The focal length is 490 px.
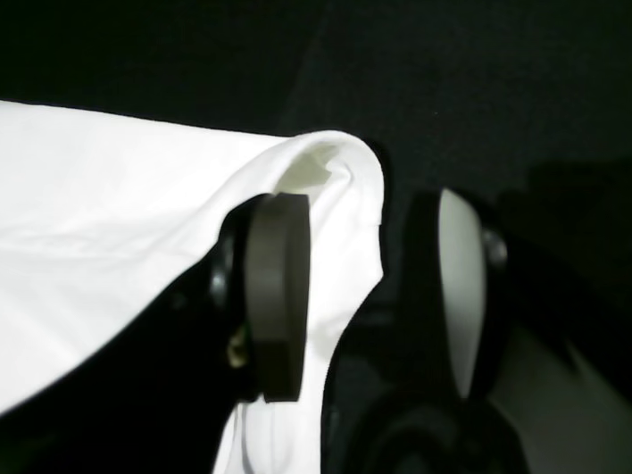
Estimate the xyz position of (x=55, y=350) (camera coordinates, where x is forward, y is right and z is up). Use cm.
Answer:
(23.9, -11.8, -5.2)

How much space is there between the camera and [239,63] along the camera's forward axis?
0.26 meters

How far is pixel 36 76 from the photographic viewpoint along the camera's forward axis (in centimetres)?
28.9

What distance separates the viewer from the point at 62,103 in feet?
0.93

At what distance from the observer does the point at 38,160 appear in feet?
0.92

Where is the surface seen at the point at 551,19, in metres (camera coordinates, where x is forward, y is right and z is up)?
(0.227, 0.115, 0.107)

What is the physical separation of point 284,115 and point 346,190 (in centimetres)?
5.3

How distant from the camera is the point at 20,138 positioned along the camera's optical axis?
28.5 centimetres

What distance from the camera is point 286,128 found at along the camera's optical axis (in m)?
0.25

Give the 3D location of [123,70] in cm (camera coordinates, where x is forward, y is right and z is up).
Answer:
(27.7, -10.3, 9.0)

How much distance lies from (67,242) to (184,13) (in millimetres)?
136

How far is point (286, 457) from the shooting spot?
0.721ft

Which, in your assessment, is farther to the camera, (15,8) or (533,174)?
(15,8)

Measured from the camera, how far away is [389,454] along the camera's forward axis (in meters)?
0.21

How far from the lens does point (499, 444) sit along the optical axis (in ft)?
0.67

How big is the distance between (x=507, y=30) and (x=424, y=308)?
0.466ft

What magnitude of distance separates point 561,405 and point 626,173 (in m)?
0.19

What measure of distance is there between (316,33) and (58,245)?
6.69 inches
